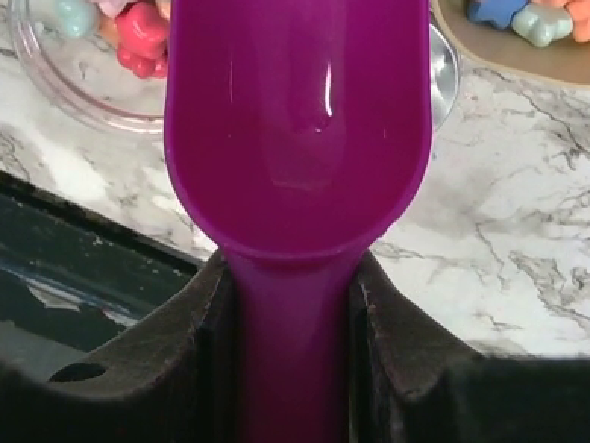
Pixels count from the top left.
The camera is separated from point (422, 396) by 4.3 cm.
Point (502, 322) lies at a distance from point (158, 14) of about 28.6 cm.
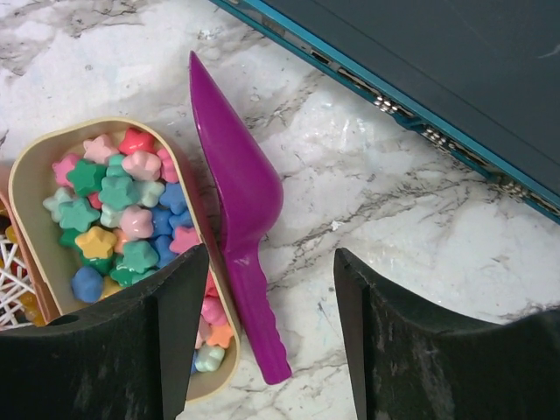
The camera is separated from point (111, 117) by 19.6 cm.
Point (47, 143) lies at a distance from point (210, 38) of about 12.4 cm.
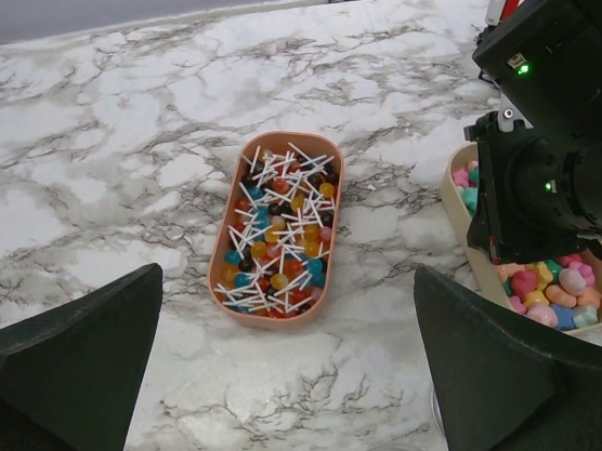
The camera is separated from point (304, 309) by 36.7 cm.
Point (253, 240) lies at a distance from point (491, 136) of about 22.2 cm.
